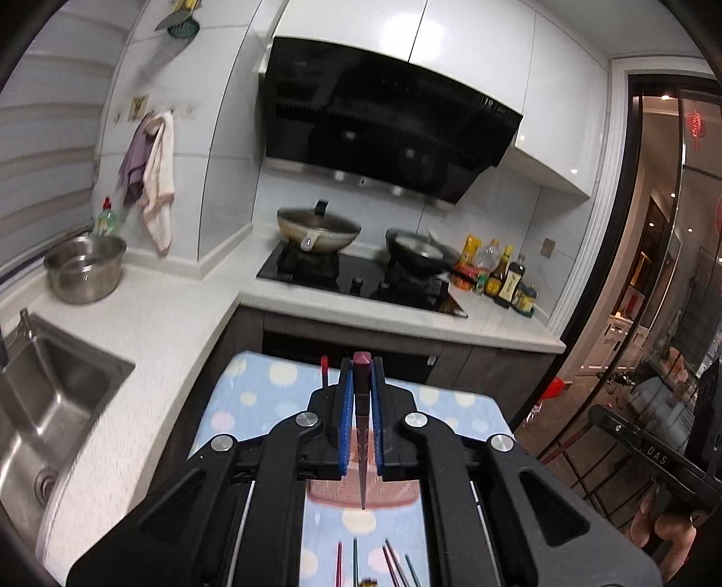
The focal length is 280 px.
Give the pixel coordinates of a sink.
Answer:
(54, 407)

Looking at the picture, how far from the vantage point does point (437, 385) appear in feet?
3.263

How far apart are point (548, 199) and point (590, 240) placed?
0.410 metres

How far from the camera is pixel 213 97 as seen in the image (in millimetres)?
510

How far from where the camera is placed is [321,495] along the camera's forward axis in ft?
1.068

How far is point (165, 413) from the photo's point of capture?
0.326m

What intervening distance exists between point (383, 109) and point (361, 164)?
0.318 meters

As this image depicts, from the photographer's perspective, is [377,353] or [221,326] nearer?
[221,326]

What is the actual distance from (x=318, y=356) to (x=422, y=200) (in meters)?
0.832

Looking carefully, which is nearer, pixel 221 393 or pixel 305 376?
pixel 221 393

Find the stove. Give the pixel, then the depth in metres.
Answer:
[316,271], 0.990 metres

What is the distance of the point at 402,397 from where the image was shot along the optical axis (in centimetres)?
9.2

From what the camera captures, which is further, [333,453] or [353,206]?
[353,206]

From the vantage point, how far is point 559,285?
1.085m

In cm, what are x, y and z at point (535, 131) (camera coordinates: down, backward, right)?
(-61.7, -77.5, 66.4)

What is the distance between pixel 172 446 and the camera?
1.177 ft

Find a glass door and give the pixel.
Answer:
(654, 271)

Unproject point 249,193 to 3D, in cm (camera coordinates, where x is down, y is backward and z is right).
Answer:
(-42.7, -107.2, -48.2)

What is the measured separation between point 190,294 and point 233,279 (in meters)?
0.165

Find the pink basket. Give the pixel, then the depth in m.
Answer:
(335, 493), 0.320 m

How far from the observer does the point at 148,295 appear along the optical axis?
0.567m

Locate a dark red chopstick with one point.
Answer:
(362, 434)
